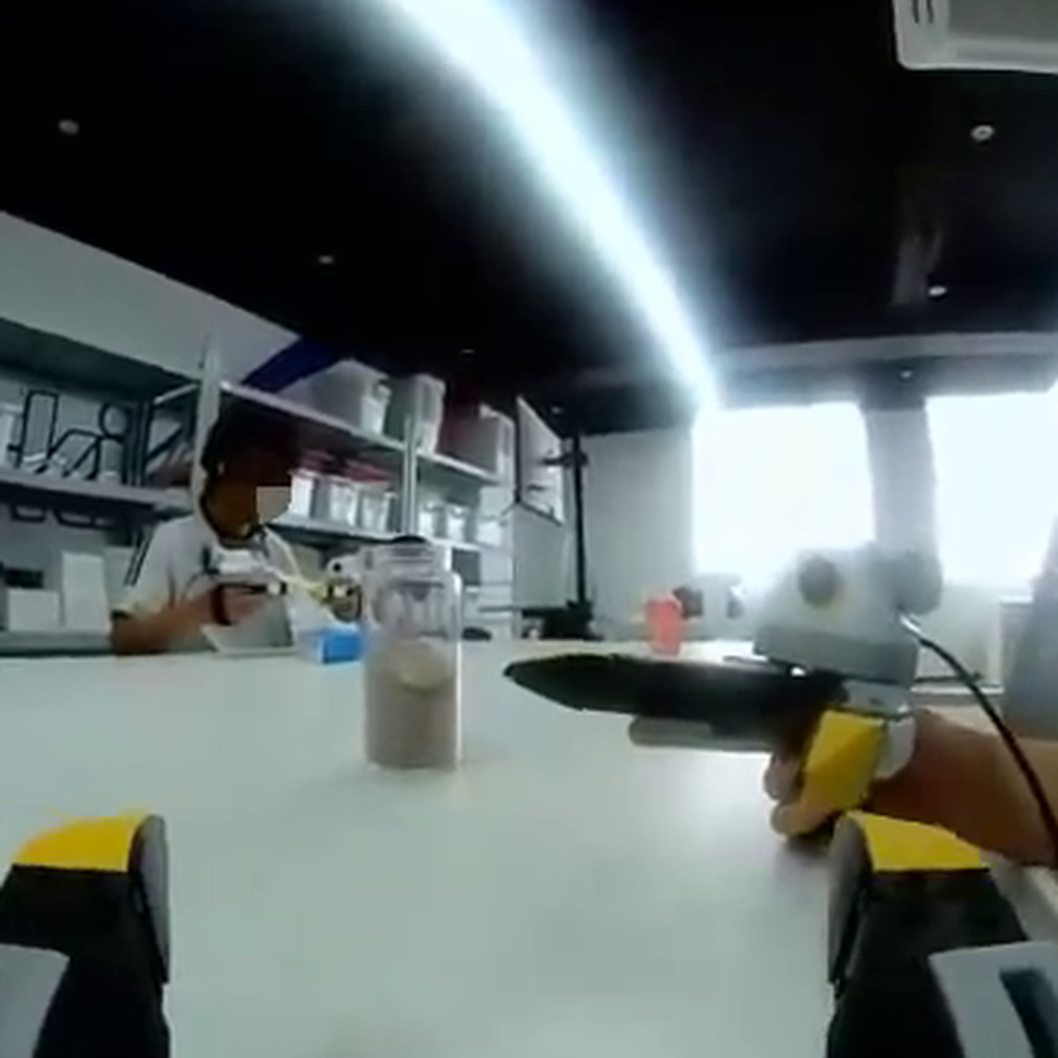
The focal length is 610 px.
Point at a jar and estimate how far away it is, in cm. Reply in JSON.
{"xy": [409, 587], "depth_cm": 43.1}
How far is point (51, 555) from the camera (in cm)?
215.2
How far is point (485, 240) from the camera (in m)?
3.143
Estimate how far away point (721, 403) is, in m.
5.301
